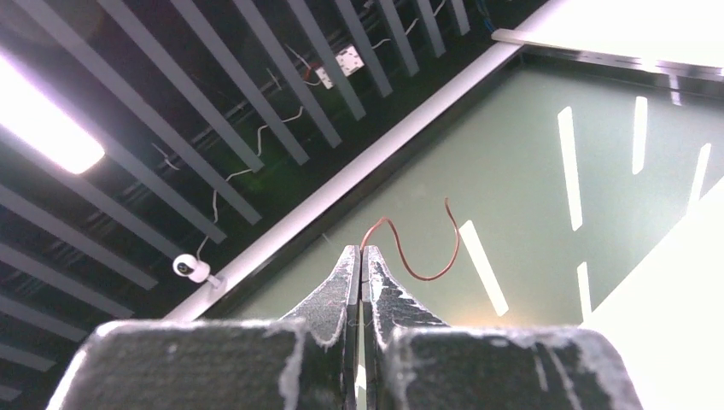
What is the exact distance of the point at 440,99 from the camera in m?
1.630

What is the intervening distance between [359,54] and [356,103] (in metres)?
0.197

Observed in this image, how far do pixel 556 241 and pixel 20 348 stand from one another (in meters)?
1.847

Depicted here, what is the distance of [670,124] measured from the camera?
1122 mm

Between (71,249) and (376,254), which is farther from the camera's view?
(71,249)

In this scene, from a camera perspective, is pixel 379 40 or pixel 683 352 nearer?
pixel 683 352

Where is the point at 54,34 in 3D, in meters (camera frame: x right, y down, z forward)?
(-0.861, -0.471, 1.003)

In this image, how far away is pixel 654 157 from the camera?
107.3 centimetres

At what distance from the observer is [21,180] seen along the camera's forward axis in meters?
1.129

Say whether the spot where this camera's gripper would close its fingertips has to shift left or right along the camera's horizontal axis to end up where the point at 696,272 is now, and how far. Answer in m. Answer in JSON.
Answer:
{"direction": "right", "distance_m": 0.639}

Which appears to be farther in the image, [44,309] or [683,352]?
[44,309]

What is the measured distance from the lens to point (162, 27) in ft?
3.682

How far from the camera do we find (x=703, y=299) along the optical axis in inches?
26.53

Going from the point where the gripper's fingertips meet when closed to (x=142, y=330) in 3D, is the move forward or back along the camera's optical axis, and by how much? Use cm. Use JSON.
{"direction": "back", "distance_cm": 11.6}

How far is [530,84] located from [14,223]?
1.950m

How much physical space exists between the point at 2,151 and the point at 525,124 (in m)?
1.730

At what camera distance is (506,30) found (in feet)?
5.760

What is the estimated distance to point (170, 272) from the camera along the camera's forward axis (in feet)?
4.798

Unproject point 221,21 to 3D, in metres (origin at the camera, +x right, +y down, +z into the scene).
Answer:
(-0.478, -0.602, 1.195)

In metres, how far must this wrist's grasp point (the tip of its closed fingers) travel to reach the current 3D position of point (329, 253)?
1.272

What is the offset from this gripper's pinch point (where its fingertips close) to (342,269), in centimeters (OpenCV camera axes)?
(-0.6, 0.1, -3.6)

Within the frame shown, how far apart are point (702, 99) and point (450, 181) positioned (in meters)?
0.806

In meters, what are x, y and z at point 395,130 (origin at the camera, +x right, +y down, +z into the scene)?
(0.121, -0.333, 1.619)

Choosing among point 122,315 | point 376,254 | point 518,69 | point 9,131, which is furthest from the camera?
point 518,69

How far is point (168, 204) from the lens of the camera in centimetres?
133.1

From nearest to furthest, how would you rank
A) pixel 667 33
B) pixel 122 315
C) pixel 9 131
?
pixel 9 131 → pixel 667 33 → pixel 122 315

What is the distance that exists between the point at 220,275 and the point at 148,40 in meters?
0.852
